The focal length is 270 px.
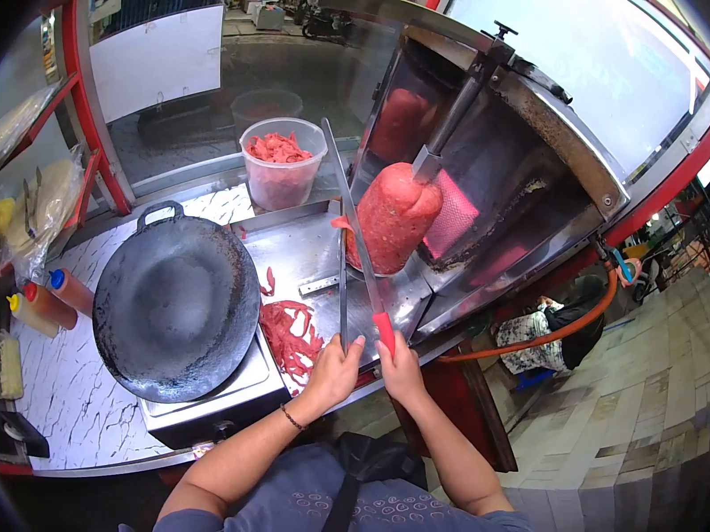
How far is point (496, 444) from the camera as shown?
1.868ft

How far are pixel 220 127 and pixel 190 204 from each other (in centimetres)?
37.0

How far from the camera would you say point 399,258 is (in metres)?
0.454

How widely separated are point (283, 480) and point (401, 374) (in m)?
0.259

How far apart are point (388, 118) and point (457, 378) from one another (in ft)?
2.336

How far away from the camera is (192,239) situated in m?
0.446

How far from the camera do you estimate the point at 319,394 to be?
35.1 centimetres

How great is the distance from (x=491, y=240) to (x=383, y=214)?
0.205m

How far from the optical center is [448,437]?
1.163 ft

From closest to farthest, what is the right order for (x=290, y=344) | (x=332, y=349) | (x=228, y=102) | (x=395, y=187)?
(x=395, y=187) → (x=332, y=349) → (x=290, y=344) → (x=228, y=102)

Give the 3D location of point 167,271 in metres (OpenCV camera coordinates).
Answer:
(-0.338, 0.007, 0.409)

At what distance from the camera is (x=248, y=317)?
15.98 inches

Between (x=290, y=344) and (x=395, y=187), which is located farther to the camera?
(x=290, y=344)

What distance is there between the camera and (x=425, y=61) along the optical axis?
34.2 centimetres

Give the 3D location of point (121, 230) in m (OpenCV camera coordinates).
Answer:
(-0.663, -0.109, 0.556)

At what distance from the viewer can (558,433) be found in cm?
106.6

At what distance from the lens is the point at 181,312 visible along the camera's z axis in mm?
387

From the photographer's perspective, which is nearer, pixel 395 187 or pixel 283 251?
pixel 395 187

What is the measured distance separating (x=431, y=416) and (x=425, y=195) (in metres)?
0.344

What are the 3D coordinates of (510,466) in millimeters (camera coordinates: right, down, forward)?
(442, 567, 522)

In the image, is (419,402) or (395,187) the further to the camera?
(419,402)

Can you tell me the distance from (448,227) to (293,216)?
378 mm

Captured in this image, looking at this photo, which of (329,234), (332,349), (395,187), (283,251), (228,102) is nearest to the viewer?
(395,187)
